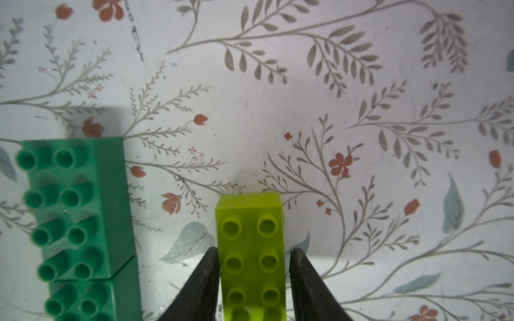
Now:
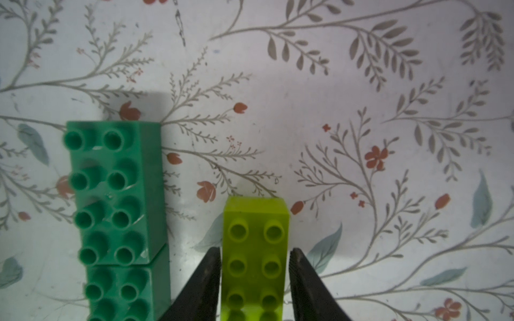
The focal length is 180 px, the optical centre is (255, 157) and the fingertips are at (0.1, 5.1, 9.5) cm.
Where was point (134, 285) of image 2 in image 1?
[93, 300]
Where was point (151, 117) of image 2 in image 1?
[113, 132]
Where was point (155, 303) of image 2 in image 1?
[122, 315]
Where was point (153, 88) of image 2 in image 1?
[114, 103]
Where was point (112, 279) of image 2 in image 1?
[74, 294]
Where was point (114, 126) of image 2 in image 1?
[67, 144]
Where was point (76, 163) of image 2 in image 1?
[34, 181]
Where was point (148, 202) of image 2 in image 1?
[107, 216]
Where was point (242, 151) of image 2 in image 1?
[204, 162]
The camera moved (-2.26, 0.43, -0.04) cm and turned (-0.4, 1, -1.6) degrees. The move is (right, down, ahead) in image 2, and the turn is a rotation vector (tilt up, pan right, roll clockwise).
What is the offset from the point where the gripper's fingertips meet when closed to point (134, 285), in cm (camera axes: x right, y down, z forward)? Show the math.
Same point in image 1: (93, 300)
Lens distortion: small
Without the rotation = (93, 300) rotated by (0.4, -1, 1.6) degrees = (84, 296)
Parallax in x = 84 - 134 = -50 px
Pixels from centre = 84 - 255 = -171 px
Depth = (focal length × move right - pixels from centre × move ahead) / parallax = (180 × (-2.26) - (-171) × (-0.04)) / (-50) = (-406.8 - 6.84) / (-50) = -413.64 / (-50) = 8.3 cm
Right of the camera ≈ -5.6 cm
Down from the camera ≈ 5.5 cm
Offset = (right, down, depth) - fingertips = (-5.6, 5.5, 8.3) - (0.1, 5.1, 9.5) = (-5.7, 0.4, -1.2) cm
Would the fingertips close on that exact spot? no
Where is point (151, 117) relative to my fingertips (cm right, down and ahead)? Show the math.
Same point in image 1: (113, 132)
Lens distortion: small
Without the rotation = (113, 132) rotated by (0.4, -1, 1.6) degrees = (108, 126)
Parallax in x = 108 - 151 = -43 px
Pixels from centre = 108 - 255 = -147 px
Depth = (focal length × move right - pixels from centre × move ahead) / parallax = (180 × (-2.26) - (-147) × (-0.04)) / (-43) = (-406.8 - 5.88) / (-43) = -412.68 / (-43) = 9.6 cm
Right of the camera = (x - centre x) × depth / focal length = (151 - 255) × 9.6 / 180 = -5.5 cm
Down from the camera = (y - centre y) × depth / focal length = (117 - 157) × 9.6 / 180 = -2.1 cm
Offset = (right, down, depth) - fingertips = (-5.5, -2.1, 9.6) - (0.1, 5.1, 9.5) = (-5.6, -7.2, 0.1) cm
Would the fingertips close on that exact spot? no
